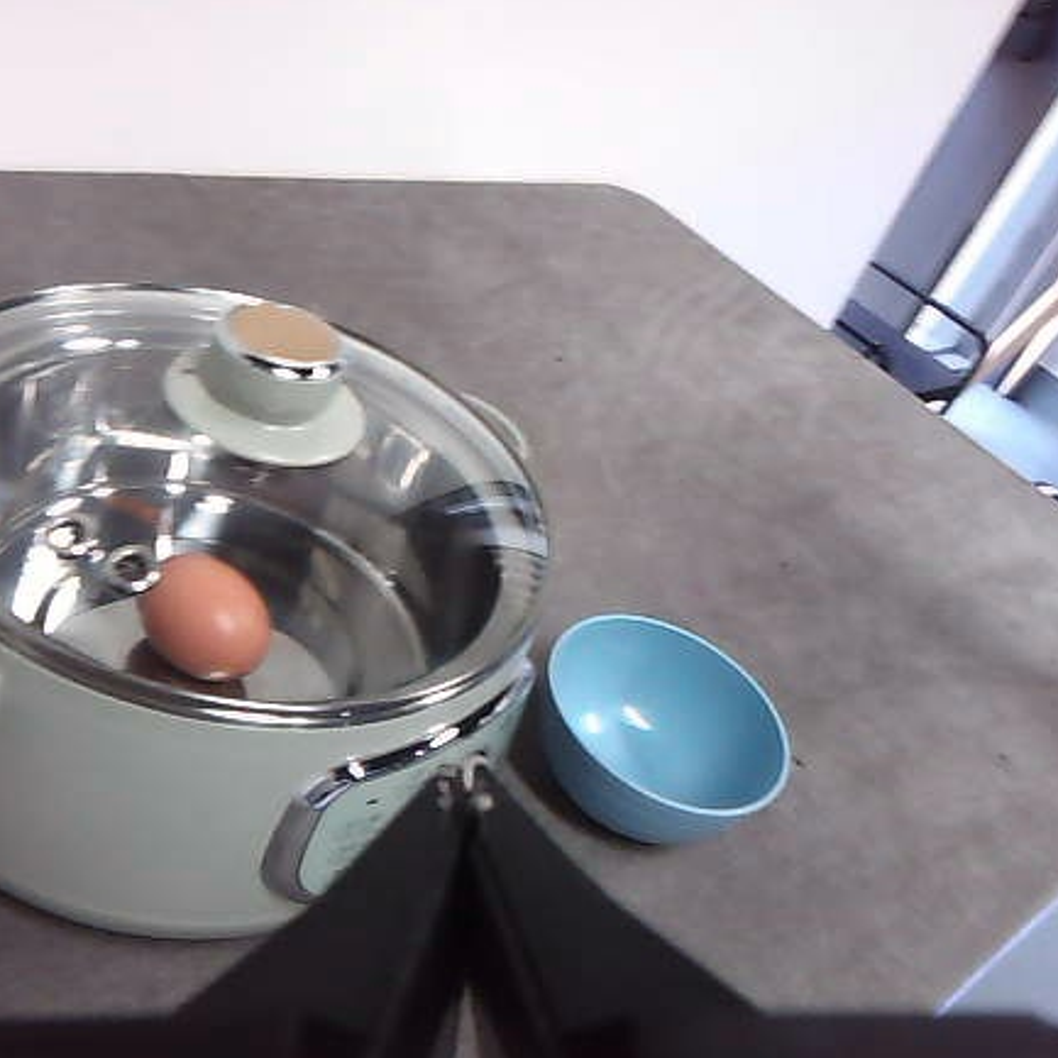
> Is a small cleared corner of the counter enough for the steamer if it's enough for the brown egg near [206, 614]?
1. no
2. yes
1.
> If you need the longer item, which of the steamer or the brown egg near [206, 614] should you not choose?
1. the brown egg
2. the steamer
1.
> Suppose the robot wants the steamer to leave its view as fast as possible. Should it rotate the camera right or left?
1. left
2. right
2.
